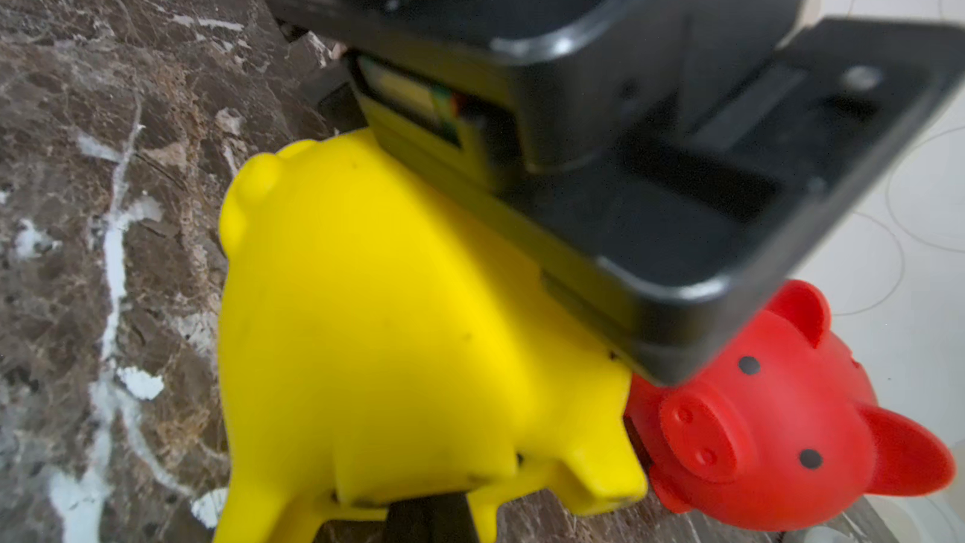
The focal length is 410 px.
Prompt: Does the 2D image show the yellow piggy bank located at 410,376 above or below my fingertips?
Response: above

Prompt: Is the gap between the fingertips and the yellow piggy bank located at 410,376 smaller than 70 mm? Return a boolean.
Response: true

